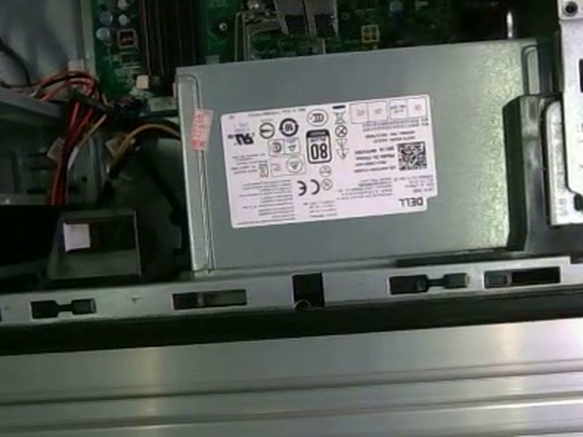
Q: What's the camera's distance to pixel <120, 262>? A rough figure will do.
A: 9 inches
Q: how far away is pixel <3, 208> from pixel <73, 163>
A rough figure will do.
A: 3 inches
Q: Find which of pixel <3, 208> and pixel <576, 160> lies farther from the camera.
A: pixel <3, 208>
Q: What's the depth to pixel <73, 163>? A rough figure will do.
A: 15 inches
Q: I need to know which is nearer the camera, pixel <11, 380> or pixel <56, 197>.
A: pixel <56, 197>
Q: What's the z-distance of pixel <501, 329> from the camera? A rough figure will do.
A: 14 inches
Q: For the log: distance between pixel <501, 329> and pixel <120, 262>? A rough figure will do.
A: 10 inches
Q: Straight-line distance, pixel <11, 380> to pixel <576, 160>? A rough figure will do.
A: 15 inches
